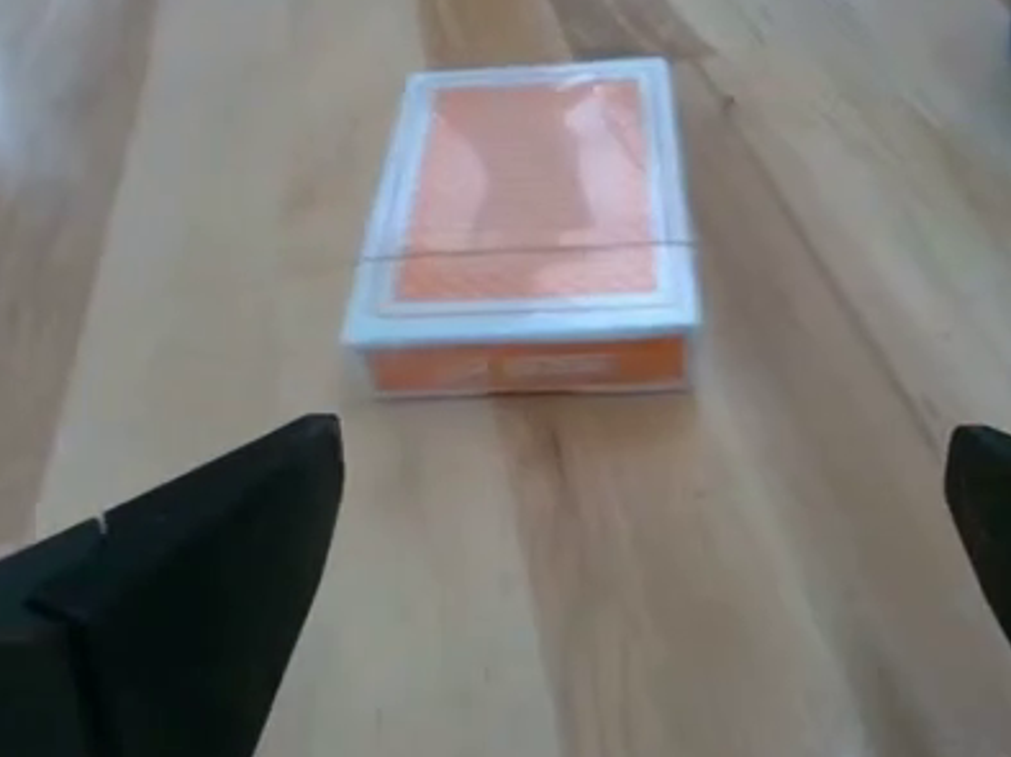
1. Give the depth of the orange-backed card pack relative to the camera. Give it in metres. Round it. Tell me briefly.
Looking through the camera, the orange-backed card pack is about 0.17 m away.
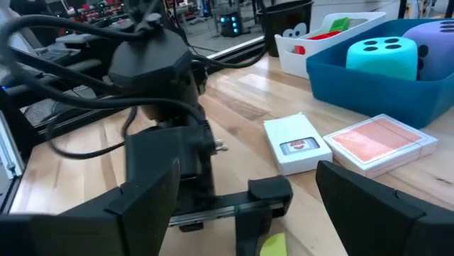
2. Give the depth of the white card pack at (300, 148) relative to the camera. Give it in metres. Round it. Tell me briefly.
Looking through the camera, the white card pack at (300, 148) is about 0.27 m away.
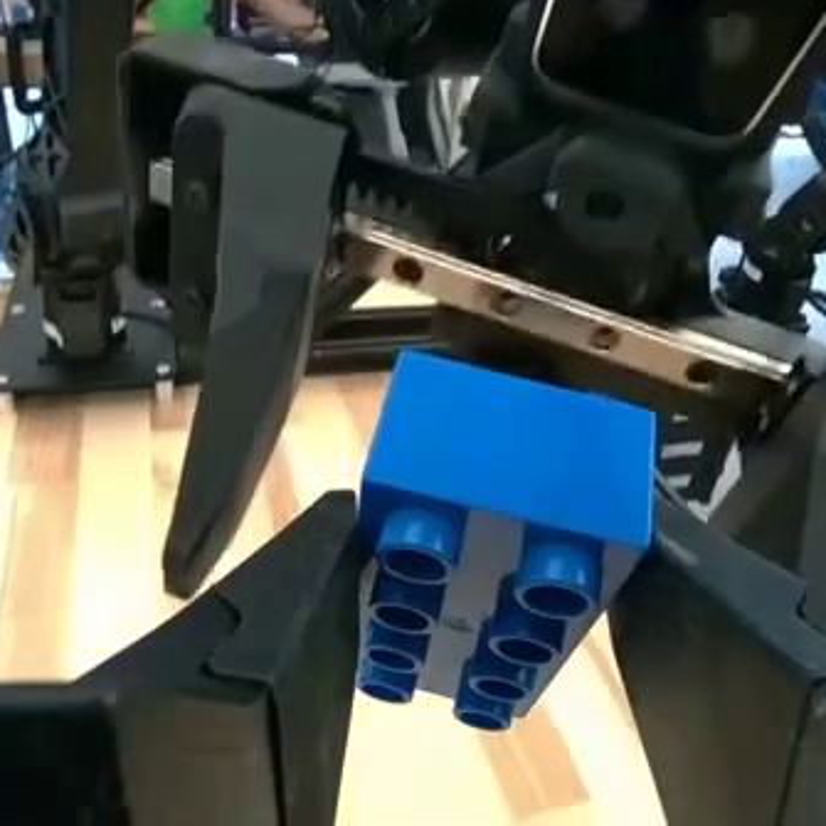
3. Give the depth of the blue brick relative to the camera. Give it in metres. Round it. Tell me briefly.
Looking through the camera, the blue brick is about 0.09 m away.
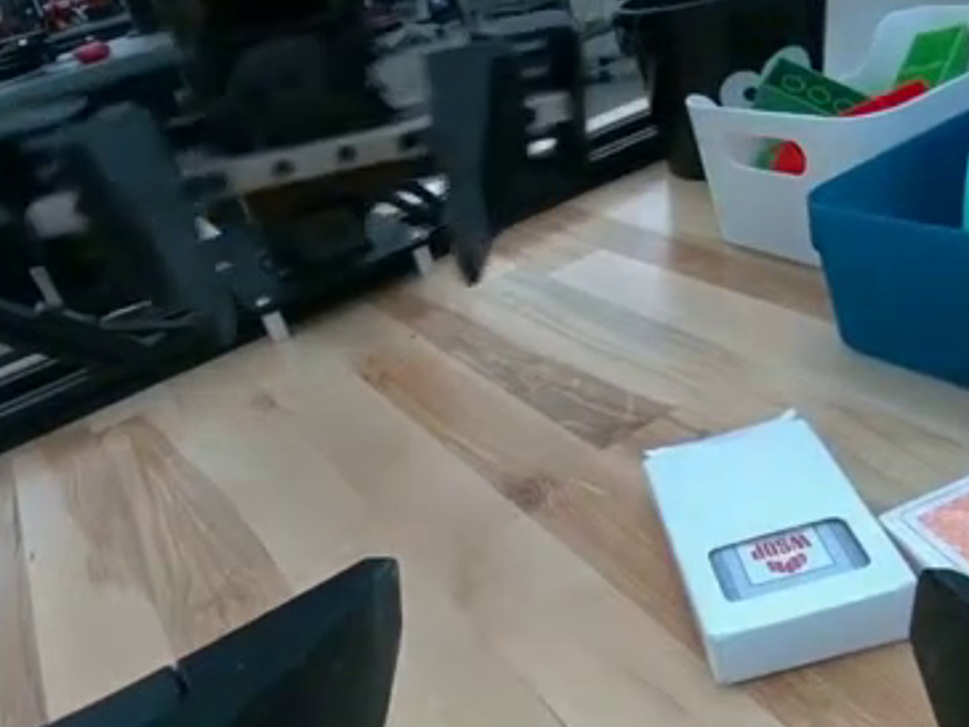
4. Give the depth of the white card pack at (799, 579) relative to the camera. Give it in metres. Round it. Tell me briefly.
Looking through the camera, the white card pack at (799, 579) is about 0.25 m away.
